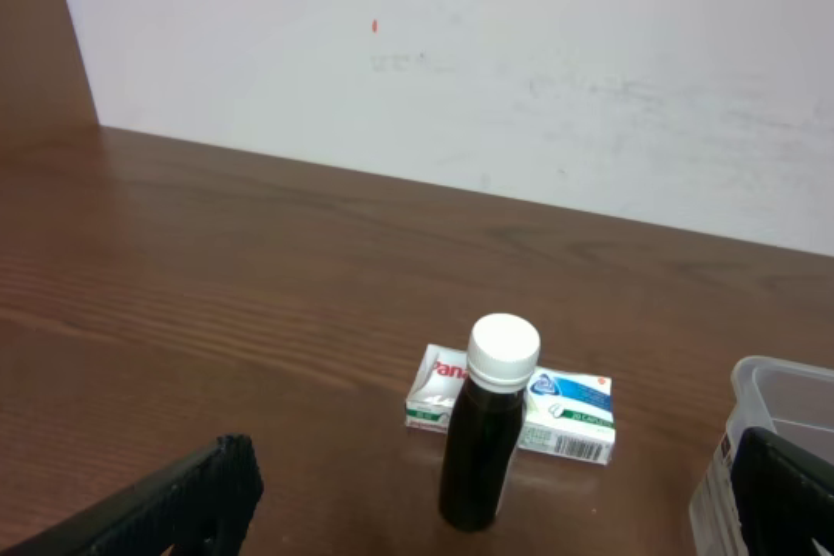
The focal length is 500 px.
- required lateral move for the Panadol box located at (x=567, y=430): Right.
- sideways move to the white cap: Right 0.9cm.
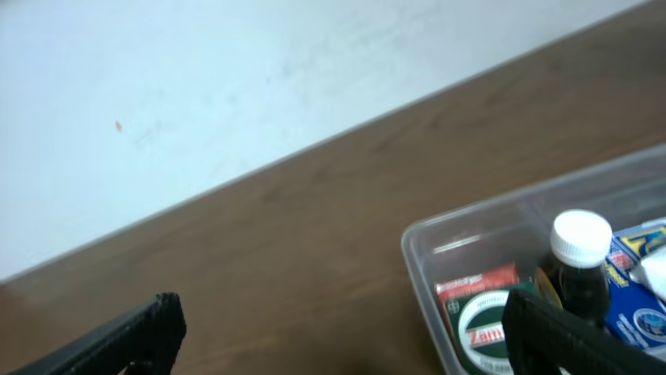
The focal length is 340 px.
- required lateral move for the bottle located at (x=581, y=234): Right.
- sideways move to the blue carton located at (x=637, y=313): Right 21.1cm.
